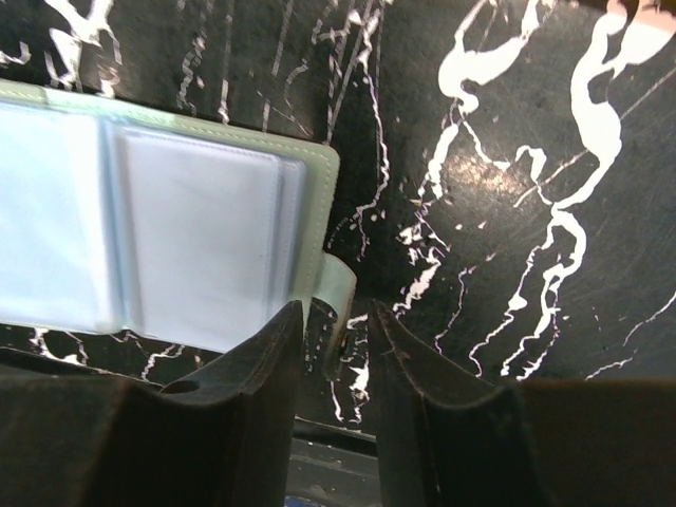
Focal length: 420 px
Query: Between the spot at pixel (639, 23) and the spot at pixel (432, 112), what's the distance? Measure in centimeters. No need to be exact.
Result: about 6 cm
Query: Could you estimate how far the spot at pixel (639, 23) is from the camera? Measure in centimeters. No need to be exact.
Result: about 12 cm
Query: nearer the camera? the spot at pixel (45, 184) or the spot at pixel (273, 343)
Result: the spot at pixel (273, 343)
